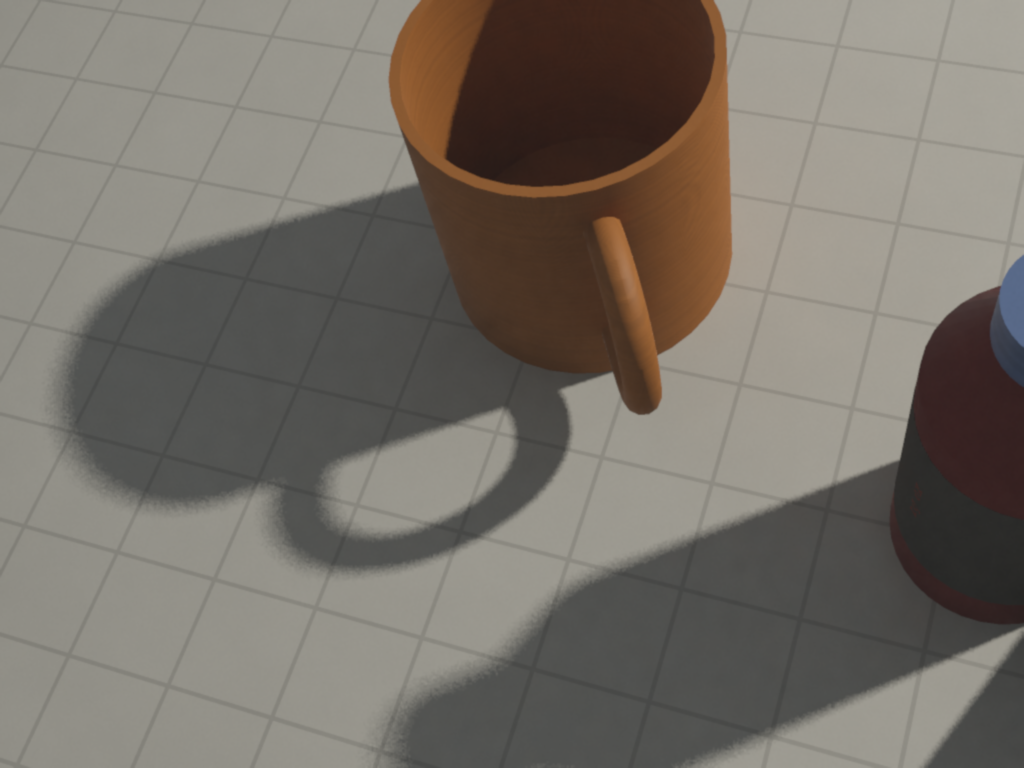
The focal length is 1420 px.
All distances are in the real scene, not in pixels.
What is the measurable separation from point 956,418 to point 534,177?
186 millimetres

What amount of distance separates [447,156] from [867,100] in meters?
0.14

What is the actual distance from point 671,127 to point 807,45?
66 millimetres

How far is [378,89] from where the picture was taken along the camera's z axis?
0.48m

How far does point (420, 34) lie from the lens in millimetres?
377

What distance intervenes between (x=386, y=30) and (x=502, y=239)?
0.16m

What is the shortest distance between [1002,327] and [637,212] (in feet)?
0.34

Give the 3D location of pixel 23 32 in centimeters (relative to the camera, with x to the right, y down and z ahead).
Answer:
(-17.9, -12.9, 51.9)

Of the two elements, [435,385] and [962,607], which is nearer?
[962,607]

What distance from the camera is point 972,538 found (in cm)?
32.5

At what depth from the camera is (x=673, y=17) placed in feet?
1.26

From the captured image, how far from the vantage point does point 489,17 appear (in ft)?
1.30

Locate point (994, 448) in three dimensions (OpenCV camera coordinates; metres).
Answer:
(0.100, 0.013, 0.295)

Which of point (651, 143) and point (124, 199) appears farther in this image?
point (124, 199)

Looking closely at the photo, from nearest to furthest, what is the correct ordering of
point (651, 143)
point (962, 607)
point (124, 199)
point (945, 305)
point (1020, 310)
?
1. point (1020, 310)
2. point (962, 607)
3. point (945, 305)
4. point (651, 143)
5. point (124, 199)

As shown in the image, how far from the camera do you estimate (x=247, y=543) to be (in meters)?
0.41

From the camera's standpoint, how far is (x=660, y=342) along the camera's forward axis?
16.15 inches

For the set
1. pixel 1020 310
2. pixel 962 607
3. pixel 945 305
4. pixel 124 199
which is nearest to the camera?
pixel 1020 310

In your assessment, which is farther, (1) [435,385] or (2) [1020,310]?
(1) [435,385]

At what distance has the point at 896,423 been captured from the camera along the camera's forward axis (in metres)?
0.39

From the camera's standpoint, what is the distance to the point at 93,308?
1.492 feet

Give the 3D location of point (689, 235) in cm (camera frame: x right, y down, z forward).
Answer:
(4.7, -3.9, 37.6)

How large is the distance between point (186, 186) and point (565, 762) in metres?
0.23
